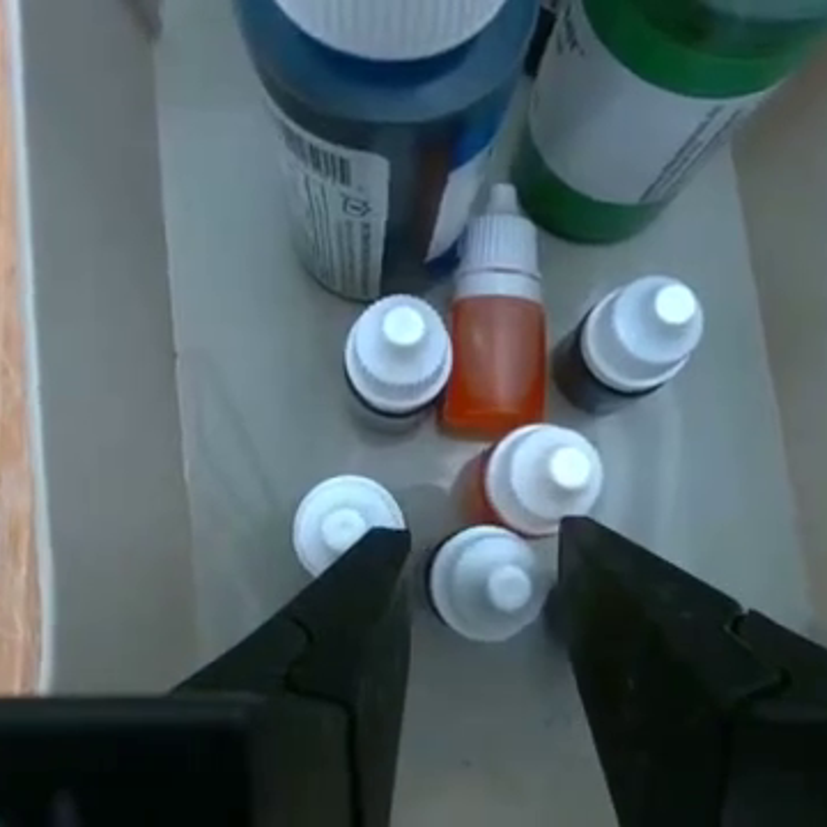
[request] The small white bottle located at x=490, y=584 is how far from the camera?
1: 0.236m
2: 0.114m
[reply] 2: 0.114m
[request] To grasp the small white bottle located at x=490, y=584, what opening width is needed?
1: 0.031m
2: 0.018m
[reply] 2: 0.018m
[request] So how far away from us is the green bottle located at x=658, y=70 in this picture?
1: 0.098m
2: 0.395m
3: 0.793m
4: 0.196m
[reply] 1: 0.098m
[request] I need the actual distance from the small white bottle located at x=490, y=584 to the green bottle located at x=658, y=70, not the on-screen one.
1: 0.120m
2: 0.190m
3: 0.076m
4: 0.048m
[reply] 3: 0.076m
